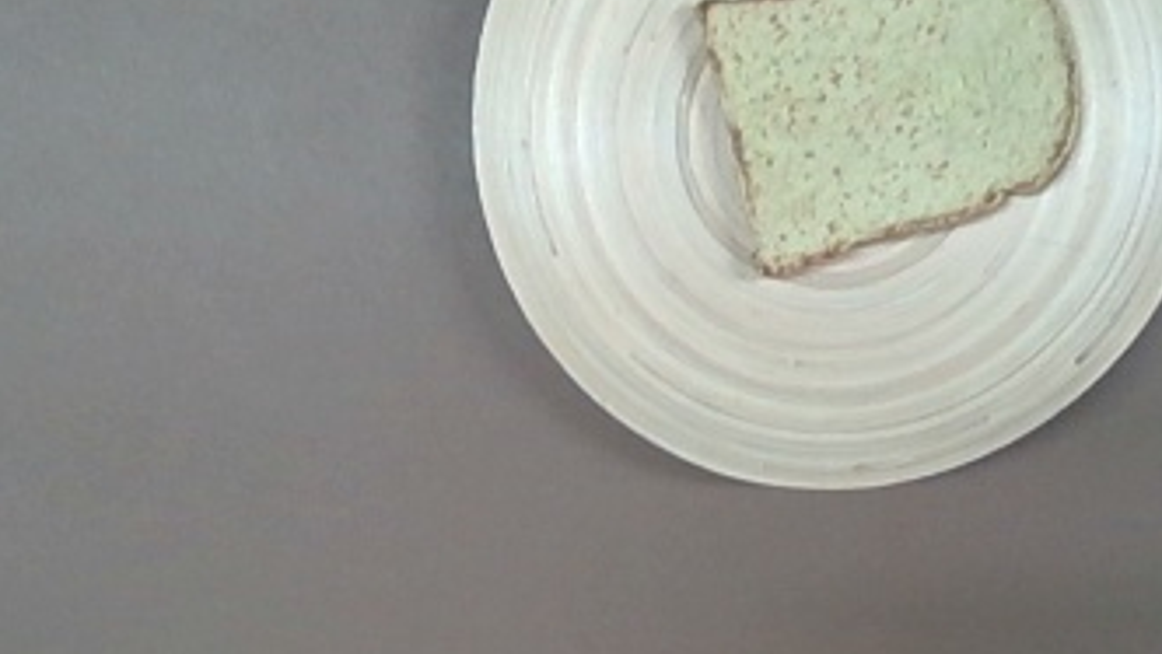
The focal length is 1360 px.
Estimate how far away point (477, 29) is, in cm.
59.5
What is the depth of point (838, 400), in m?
0.594
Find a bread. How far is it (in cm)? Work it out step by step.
Position in the image: (897, 89)
Endpoints: (734, 141), (1073, 53)
Span in pixels = √((1073 - 734)² + (141 - 53)²) = 350 px
Real span ≈ 14.2 cm
Distance from the camera = focal length × real span / span in pixels = 1360 × 14.2 / 350 = 55.2 cm
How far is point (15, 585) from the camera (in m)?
0.653
